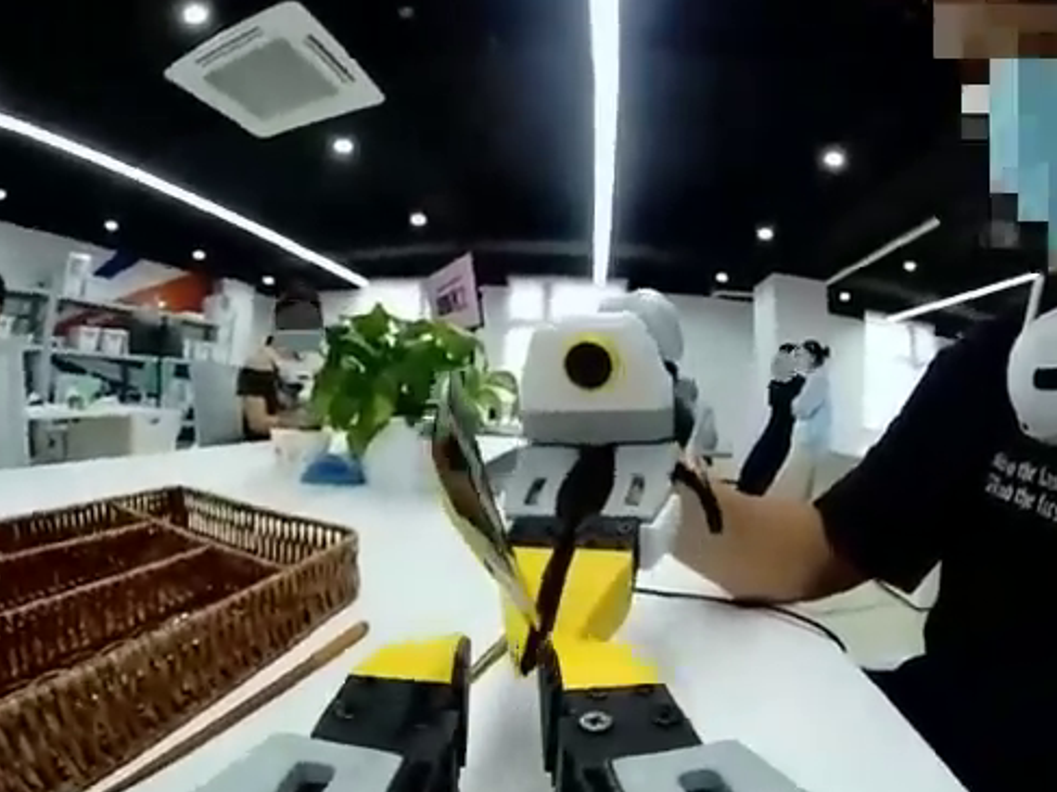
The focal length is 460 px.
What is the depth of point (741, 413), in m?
4.363
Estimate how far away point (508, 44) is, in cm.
177.9
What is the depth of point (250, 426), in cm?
155.3
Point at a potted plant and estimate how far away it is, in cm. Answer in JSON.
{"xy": [385, 361], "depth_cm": 71.5}
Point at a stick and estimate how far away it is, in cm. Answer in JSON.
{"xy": [350, 636], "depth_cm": 26.3}
